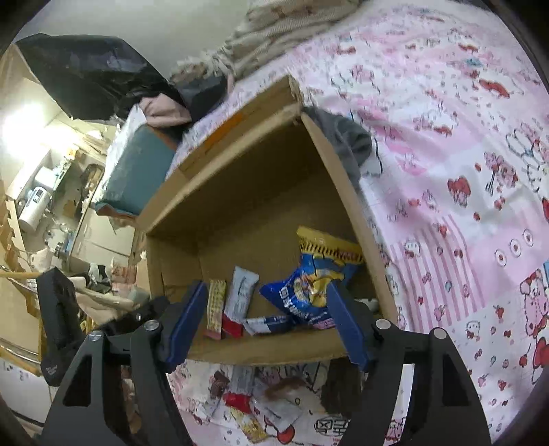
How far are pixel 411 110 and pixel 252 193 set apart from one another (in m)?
0.252

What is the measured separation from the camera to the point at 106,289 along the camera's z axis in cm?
176.1

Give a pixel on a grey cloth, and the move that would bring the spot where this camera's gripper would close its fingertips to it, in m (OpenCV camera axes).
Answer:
(349, 137), offset (0.106, -0.153, 0.109)

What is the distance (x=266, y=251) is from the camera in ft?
0.911

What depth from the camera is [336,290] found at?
99 mm

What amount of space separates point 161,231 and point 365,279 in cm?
28.0

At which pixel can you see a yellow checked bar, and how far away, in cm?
(215, 305), 30.2 cm

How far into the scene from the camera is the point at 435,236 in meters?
0.158

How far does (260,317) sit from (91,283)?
2.407m

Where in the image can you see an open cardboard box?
[240,191]

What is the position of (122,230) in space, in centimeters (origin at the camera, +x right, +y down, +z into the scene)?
(-189.6, 2.6, 233.8)

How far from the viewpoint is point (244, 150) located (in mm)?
186

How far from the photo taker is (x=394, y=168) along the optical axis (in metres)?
0.209

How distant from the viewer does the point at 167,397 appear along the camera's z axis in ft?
0.143

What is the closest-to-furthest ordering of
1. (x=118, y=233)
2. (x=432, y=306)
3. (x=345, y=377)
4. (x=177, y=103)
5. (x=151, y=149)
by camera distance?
1. (x=432, y=306)
2. (x=345, y=377)
3. (x=151, y=149)
4. (x=177, y=103)
5. (x=118, y=233)

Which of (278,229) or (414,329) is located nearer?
(414,329)

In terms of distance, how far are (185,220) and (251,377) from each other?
0.231 m

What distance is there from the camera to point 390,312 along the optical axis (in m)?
0.113

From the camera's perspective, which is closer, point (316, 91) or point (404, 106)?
point (404, 106)

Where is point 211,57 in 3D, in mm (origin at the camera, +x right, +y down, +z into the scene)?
(-308, -959, 870)
